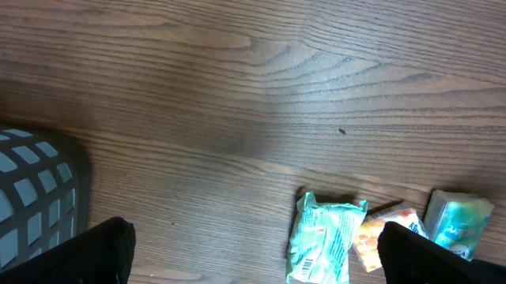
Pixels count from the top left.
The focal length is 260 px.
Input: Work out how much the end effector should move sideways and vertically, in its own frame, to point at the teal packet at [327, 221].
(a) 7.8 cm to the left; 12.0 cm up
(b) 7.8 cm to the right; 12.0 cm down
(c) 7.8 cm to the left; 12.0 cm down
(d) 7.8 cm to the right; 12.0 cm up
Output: (b) 7.8 cm to the right; 12.0 cm down
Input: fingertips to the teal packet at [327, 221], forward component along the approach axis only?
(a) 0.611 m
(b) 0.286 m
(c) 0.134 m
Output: (c) 0.134 m
